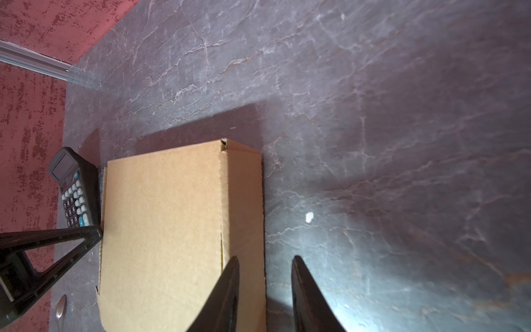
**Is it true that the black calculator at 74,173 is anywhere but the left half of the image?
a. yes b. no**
b. no

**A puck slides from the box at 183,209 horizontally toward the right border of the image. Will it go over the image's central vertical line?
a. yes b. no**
a. yes

